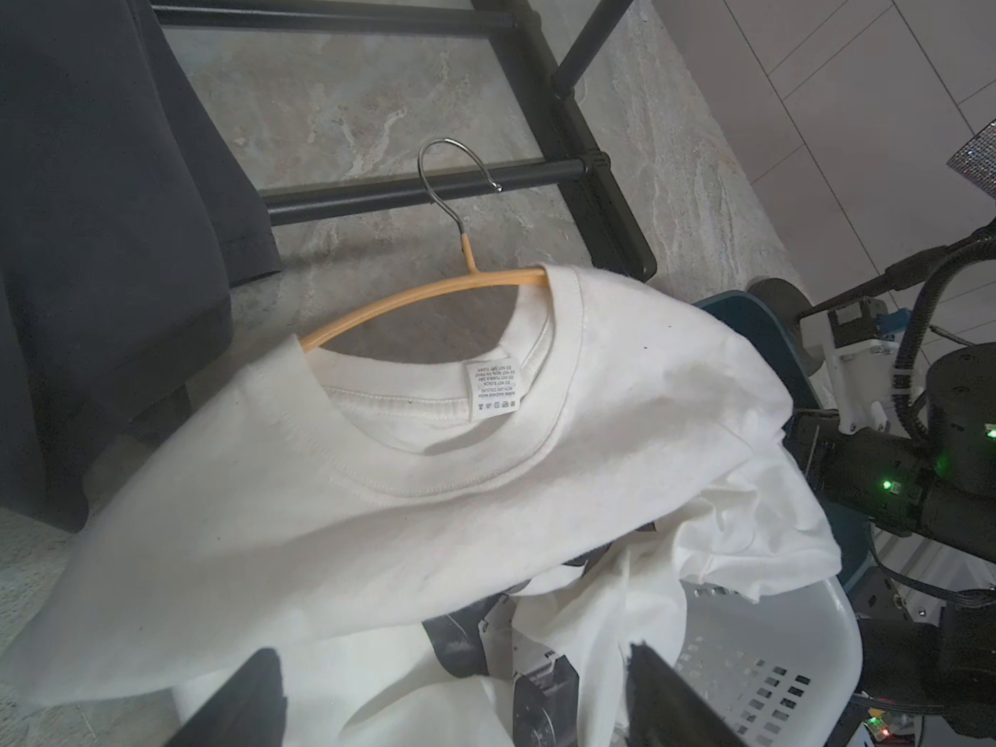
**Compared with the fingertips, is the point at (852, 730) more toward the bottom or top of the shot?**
bottom

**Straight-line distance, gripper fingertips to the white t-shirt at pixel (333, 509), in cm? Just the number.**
11.0

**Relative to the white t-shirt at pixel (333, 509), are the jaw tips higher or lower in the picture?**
lower

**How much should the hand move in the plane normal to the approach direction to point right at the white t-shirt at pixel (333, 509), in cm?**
5.1 to the left and 3.9 down

